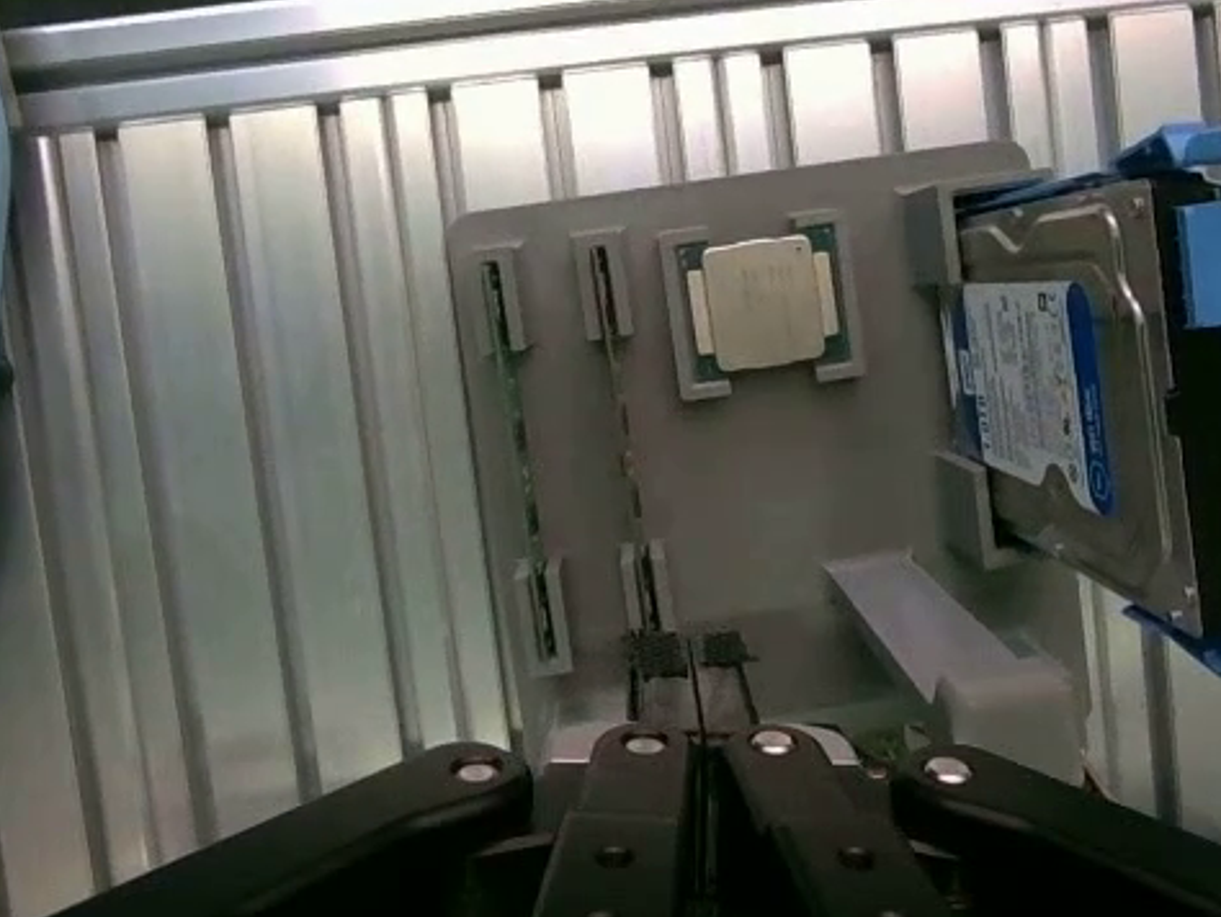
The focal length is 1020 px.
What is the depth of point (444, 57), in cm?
36.2
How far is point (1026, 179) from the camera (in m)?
0.32
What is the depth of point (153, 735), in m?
0.37
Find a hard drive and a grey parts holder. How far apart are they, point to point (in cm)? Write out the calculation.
Hard drive: at (1114, 305), depth ≈ 23.2 cm
Grey parts holder: at (707, 488), depth ≈ 36.2 cm
Difference in the image plane ≈ 10.5 cm
Depth difference = 36.2 - 23.2 = 13.0 cm
Distance = √(difference in the image plane² + depth difference²) = √(10.5² + 13.0²) = 16.7 cm
